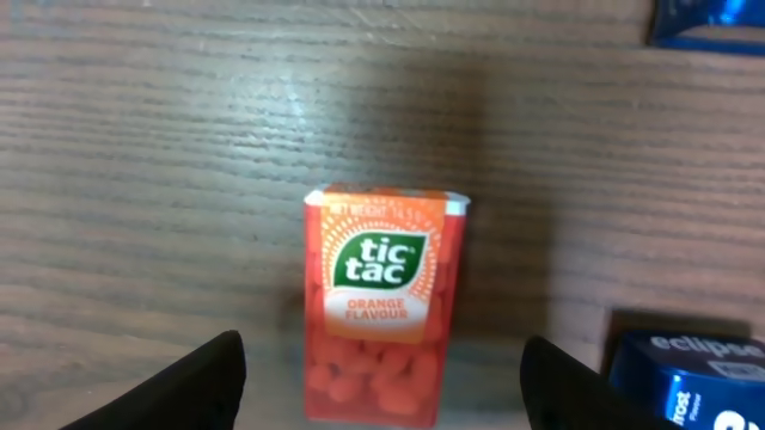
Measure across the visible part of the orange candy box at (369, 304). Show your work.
Physical size ~ 3.5 cm
Edges: (306, 300), (450, 311)
Size in pixels = sqrt((450 - 306)**2 + (311 - 300)**2) = 144 px
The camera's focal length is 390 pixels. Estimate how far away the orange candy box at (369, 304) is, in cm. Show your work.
Depth = focal length * physical size / size in pixels = 390 * 3.5 / 144 = 9.5 cm
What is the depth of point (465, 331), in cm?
11.1
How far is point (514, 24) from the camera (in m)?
0.09
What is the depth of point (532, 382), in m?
0.08
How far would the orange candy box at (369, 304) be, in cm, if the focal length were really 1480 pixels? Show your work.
Depth = focal length * physical size / size in pixels = 1480 * 3.5 / 144 = 36.0 cm
